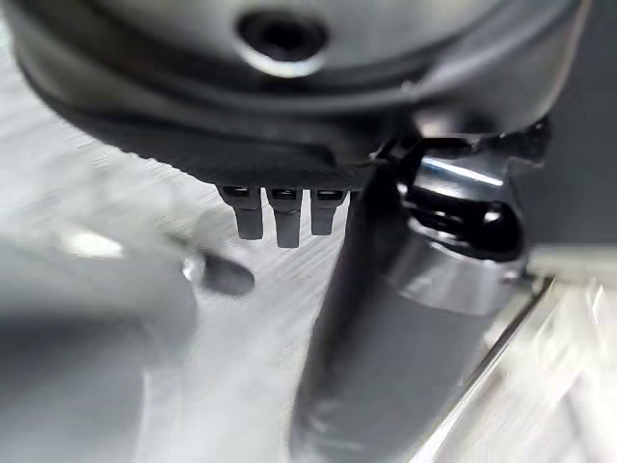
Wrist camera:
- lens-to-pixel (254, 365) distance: 605 mm
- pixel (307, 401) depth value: 94 mm
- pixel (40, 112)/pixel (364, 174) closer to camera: pixel (364, 174)
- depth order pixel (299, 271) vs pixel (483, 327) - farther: pixel (299, 271)
